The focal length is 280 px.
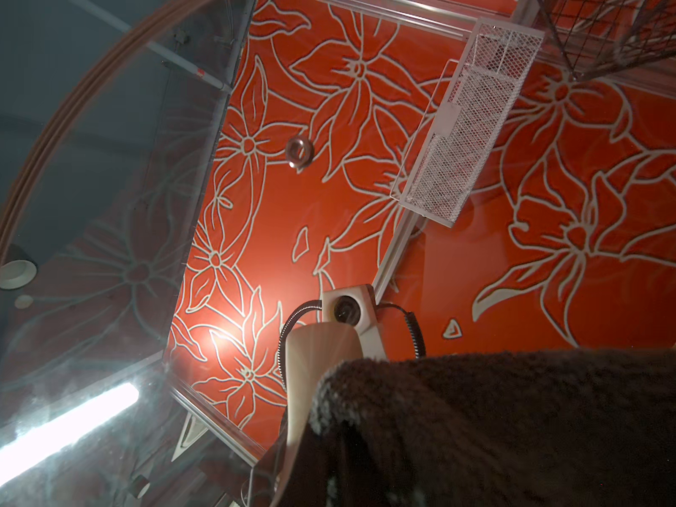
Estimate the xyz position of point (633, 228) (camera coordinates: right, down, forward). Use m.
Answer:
(0.484, -0.038, 0.473)

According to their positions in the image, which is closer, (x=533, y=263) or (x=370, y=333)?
(x=370, y=333)

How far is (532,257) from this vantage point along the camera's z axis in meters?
0.524

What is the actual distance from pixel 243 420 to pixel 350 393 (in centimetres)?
86.0

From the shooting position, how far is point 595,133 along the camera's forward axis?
475 millimetres

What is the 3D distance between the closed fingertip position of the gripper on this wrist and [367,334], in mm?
101

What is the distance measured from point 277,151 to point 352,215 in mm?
233

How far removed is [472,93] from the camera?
38.2 centimetres

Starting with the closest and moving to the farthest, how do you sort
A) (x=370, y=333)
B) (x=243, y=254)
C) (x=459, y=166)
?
(x=370, y=333) < (x=459, y=166) < (x=243, y=254)

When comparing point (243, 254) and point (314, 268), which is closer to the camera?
point (314, 268)

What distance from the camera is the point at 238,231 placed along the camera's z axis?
2.387 ft

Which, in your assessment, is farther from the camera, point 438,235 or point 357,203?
point 357,203

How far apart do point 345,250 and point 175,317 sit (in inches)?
22.37

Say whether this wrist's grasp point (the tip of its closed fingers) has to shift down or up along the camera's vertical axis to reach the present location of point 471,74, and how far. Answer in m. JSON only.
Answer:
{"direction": "up", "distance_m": 0.273}

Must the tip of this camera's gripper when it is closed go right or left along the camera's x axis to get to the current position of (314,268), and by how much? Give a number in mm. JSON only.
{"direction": "left", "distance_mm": 57}

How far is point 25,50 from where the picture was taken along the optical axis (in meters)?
1.511

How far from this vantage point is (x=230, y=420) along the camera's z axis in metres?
0.807

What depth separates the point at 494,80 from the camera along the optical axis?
1.229 feet

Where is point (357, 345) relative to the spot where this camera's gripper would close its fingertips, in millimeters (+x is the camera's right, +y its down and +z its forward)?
(10, -9, 35)

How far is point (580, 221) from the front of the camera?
49.5 centimetres

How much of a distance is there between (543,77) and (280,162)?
530mm

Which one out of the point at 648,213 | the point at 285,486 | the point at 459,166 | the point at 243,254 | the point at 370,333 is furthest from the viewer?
the point at 243,254

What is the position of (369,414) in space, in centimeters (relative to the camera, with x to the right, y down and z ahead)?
(0.8, 3.7, 7.2)

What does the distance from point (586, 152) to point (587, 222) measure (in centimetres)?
10.9

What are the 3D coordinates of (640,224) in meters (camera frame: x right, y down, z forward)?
(0.492, -0.043, 0.469)

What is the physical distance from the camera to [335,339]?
0.424ft

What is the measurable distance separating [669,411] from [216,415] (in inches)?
36.74
